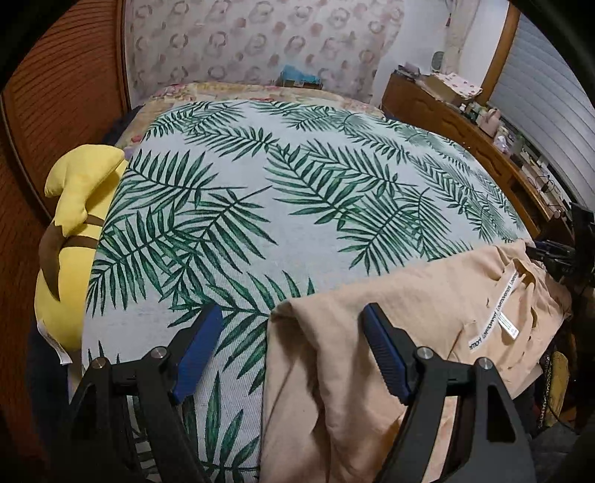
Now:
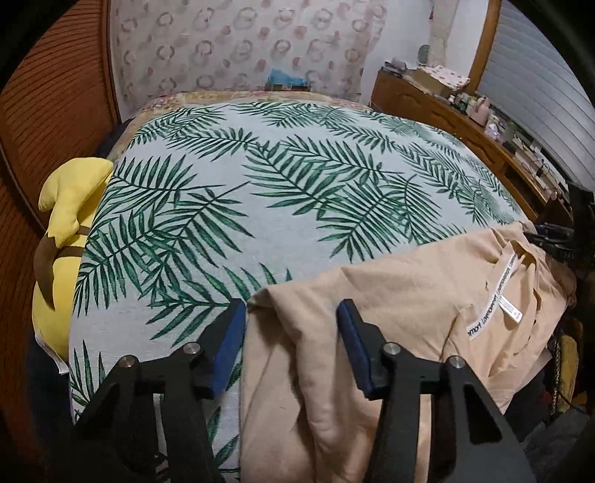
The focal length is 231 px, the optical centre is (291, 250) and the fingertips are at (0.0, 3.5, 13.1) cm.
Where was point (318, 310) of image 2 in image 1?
[342, 321]
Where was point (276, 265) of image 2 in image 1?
[298, 274]
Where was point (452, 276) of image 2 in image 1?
[459, 291]
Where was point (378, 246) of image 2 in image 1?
[393, 259]
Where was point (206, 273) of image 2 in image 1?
[230, 278]
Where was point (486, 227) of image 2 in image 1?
[491, 244]
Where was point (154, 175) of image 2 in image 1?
[172, 171]
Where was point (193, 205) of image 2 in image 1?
[215, 207]
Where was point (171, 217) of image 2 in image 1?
[192, 218]
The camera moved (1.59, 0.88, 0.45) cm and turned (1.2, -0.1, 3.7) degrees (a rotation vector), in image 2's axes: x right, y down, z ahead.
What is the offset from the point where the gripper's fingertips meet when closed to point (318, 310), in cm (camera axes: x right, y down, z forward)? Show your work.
Same point in image 1: (342, 321)
Lens distortion: too large to triangulate
Estimated depth ≈ 10.9 cm
Right of the camera = (x − centre x) × depth / focal length = (318 − 291) × 10.9 / 231 = 1.3 cm
Down from the camera = (y − centre y) × depth / focal length = (310 − 250) × 10.9 / 231 = 2.8 cm
Offset = (right, down, depth) − fingertips = (1.3, 2.8, 10.9) − (0.0, 3.5, 13.1) = (1.3, -0.7, -2.2) cm
Between the fingers? maybe
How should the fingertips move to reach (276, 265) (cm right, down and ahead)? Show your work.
Same point in image 1: (298, 274)
Lens distortion: small
With the camera's turn undone = (298, 274) rotated by (-1.2, 0.1, -3.7) degrees = (300, 278)
Shift in x = 300 − 276 = 24 px
Pixels from centre = 300 − 291 = 9 px
Depth = (focal length × move right − pixels from centre × move ahead) / shift = (231 × 1.59 − 9 × 0.45) / 24 = (367.29 − 4.05) / 24 = 363.24 / 24 = 15.1 cm
Right of the camera = (x − centre x) × depth / focal length = (276 − 291) × 15.1 / 231 = -1.0 cm
Down from the camera = (y − centre y) × depth / focal length = (265 − 250) × 15.1 / 231 = 1.0 cm
Offset = (right, down, depth) − fingertips = (-1.0, 1.0, 15.1) − (0.0, 3.5, 13.1) = (-1.0, -2.5, 2.0) cm
Between the fingers? no
